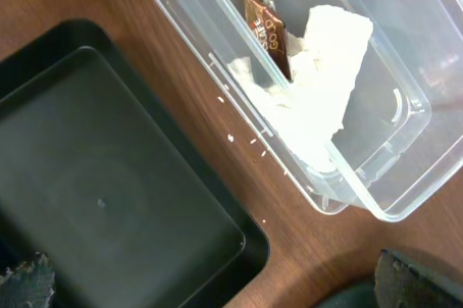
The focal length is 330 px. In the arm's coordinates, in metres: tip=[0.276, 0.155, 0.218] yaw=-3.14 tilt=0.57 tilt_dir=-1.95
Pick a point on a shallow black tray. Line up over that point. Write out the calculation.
Shallow black tray: at (49, 164)
Spot straight below the gripper: (159, 202)
Error right in the picture ≈ -0.100 m
Error up in the picture ≈ 0.035 m
Picture right, in the arm's axes = (cos(yaw), sin(yaw)) = (cos(-3.14), sin(-3.14)) = (-1.000, -0.002)
Picture up, in the arm's axes = (-sin(yaw), cos(yaw)) = (0.002, -1.000)
Move = error right * picture right + error up * picture up = -0.100 * (-1.000, -0.002) + 0.035 * (0.002, -1.000) = (0.100, -0.035) m
Goal = tip + move = (0.276, 0.155) + (0.100, -0.035) = (0.376, 0.120) m
Distance to move = sqrt(0.100^2 + (-0.035)^2) = 0.106 m
Already lined up (within 0.02 m)? 0.106 >= 0.02, so no
